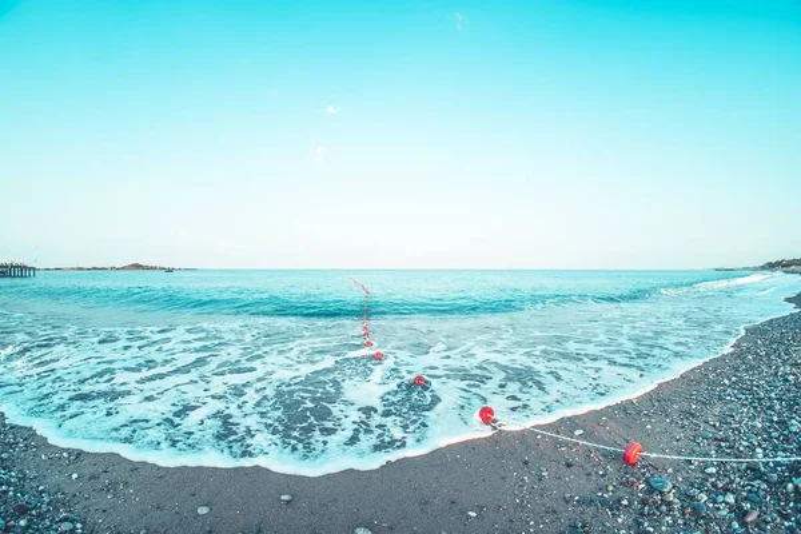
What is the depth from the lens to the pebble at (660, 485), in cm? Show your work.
Edges: (650, 484), (671, 484)
Real size across the line of sight ~ 26.4 cm
Apparent size = 671 - 650 = 21 px
Focal length ~ 370 px
Depth = focal length * real size / apparent size = 370 * 26.4 / 21 = 465.1 cm
